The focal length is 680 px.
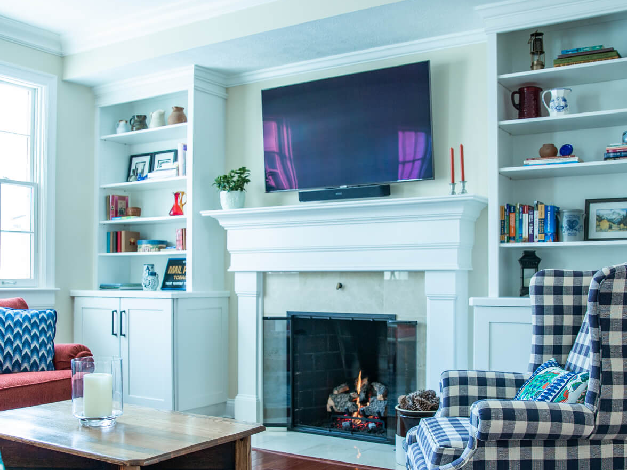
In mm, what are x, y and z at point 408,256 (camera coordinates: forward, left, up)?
(3848, -543, -123)

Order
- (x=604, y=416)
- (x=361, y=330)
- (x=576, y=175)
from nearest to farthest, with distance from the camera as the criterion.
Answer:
(x=604, y=416), (x=576, y=175), (x=361, y=330)

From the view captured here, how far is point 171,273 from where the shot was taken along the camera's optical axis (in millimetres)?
4877

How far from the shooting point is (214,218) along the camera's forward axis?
4.65 metres

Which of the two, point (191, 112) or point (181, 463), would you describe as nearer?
point (181, 463)

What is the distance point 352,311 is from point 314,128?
46.9 inches

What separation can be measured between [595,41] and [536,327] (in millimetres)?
1823

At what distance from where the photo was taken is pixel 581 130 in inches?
142

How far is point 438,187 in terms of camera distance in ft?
13.2

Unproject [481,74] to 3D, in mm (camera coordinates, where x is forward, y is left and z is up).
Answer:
(3914, -960, 915)

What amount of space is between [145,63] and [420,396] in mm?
2886

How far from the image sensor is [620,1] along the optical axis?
326 cm

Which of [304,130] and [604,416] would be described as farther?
[304,130]

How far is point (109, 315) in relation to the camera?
475 cm

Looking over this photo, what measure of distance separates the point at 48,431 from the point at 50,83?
3392 millimetres

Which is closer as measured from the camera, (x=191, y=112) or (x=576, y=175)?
(x=576, y=175)

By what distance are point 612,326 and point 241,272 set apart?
2.97 metres

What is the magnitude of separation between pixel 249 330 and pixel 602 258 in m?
2.24

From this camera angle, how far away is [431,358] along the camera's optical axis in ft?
12.3

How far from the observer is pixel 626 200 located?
11.2 ft

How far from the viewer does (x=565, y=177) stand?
11.8 feet

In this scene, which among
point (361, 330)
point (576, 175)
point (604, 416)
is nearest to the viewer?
point (604, 416)

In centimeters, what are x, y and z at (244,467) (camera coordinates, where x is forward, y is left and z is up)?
(223, 23, -78)
